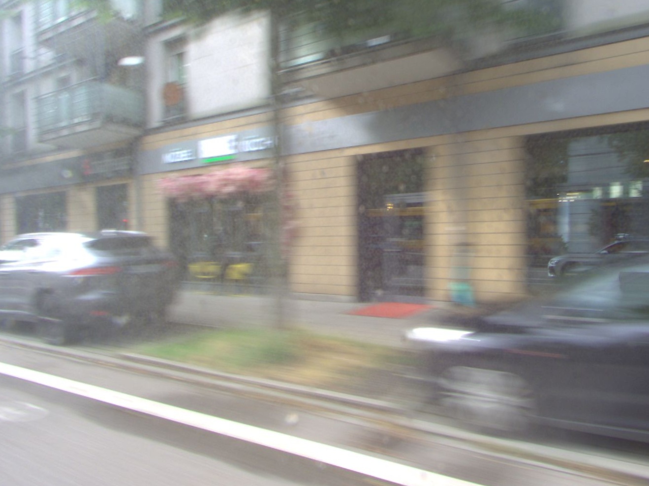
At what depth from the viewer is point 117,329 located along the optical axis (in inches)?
332

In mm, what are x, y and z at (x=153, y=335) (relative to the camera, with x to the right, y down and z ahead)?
(-2688, 1414, 7865)

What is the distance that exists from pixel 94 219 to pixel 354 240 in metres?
9.64

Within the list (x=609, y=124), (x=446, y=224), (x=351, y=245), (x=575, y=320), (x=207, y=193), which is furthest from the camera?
(x=207, y=193)

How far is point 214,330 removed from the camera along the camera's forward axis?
25.5ft

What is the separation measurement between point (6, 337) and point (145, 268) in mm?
2610

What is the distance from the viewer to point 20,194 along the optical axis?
62.3ft

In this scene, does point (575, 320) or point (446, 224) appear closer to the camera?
point (575, 320)

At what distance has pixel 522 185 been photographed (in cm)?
833

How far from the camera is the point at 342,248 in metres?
10.2

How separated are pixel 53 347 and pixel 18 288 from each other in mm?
1339

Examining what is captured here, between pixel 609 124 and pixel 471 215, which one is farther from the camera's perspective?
pixel 471 215

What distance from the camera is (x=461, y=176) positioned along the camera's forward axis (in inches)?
339

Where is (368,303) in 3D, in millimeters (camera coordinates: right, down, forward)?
(933, 1200, 9950)

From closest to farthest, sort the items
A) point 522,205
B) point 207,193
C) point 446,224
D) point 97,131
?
point 522,205 < point 446,224 < point 207,193 < point 97,131

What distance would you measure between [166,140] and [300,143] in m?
4.72

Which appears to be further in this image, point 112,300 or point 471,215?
point 471,215

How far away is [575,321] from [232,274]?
9404 millimetres

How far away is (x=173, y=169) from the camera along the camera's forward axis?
530 inches

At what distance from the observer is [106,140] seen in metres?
15.0

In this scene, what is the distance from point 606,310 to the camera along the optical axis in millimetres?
3514

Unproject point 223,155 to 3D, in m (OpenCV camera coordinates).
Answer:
(-2.47, -2.09, 12.20)

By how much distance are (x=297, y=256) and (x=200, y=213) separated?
13.2 feet
